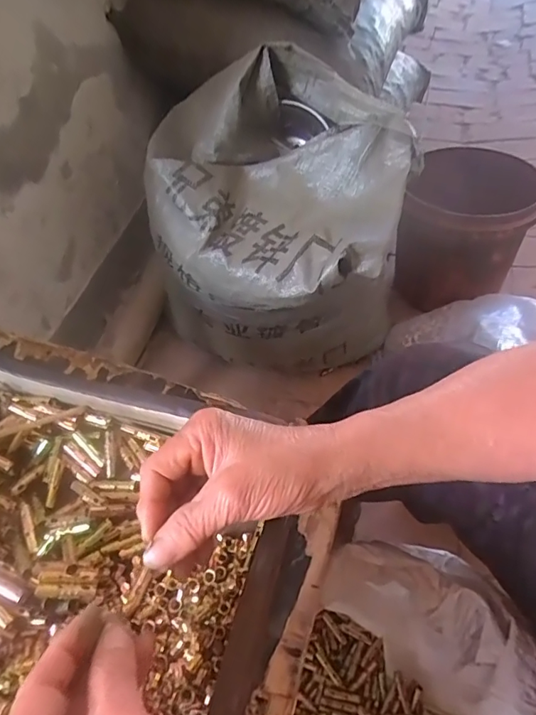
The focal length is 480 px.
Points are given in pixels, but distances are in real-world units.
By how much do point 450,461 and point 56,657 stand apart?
240 millimetres

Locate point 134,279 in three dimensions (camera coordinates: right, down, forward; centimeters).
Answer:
(-29.5, -17.2, 105.3)

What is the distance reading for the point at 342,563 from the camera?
453mm

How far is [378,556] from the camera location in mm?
457

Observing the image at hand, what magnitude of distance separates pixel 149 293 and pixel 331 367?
444mm

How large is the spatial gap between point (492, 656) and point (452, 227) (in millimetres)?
659

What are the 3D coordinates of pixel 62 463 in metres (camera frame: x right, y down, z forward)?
(-0.175, 0.090, 0.411)

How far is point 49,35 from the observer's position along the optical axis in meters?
0.71

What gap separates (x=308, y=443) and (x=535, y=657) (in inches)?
12.83

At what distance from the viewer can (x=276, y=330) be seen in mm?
800

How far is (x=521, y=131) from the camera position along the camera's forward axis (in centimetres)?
153.0

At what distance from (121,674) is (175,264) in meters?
0.55

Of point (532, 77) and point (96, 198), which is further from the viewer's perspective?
point (532, 77)

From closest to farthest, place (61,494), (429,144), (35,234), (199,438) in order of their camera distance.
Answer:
(199,438) → (61,494) → (35,234) → (429,144)

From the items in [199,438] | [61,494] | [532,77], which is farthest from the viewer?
[532,77]

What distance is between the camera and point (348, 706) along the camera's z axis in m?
0.56

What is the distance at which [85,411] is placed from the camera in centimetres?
43.3

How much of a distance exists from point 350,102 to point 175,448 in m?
0.53

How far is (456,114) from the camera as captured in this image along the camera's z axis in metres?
1.68

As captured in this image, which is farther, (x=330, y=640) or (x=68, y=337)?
(x=68, y=337)

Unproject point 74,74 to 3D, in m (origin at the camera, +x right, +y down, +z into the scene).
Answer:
(-0.314, -0.462, 0.774)

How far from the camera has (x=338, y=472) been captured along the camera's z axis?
0.926 feet

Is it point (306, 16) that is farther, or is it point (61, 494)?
point (306, 16)
